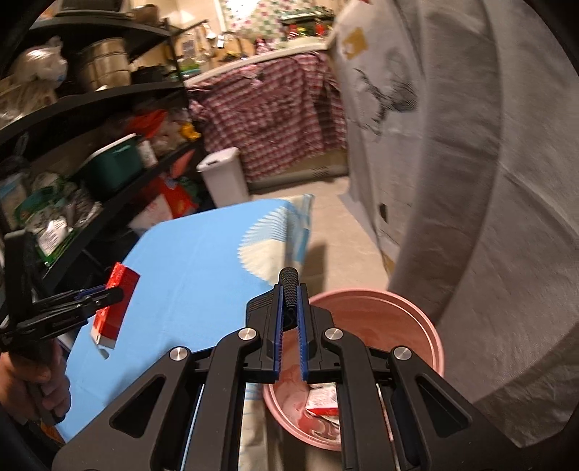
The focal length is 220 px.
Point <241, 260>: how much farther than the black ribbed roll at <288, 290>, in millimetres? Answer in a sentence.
Point <241, 260> sits deeper in the scene than the black ribbed roll at <288, 290>, by 294 mm.
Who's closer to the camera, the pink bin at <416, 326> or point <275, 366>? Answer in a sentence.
Depth-wise, of the pink bin at <416, 326> and point <275, 366>, the nearer is point <275, 366>.
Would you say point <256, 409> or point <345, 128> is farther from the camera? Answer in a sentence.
Given point <256, 409> and point <345, 128>, the farther one from the lens is point <345, 128>.
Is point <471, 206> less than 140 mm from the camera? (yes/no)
No.
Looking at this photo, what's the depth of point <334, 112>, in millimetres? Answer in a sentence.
The distance from the camera to point <334, 112> comes out to 1019 mm.
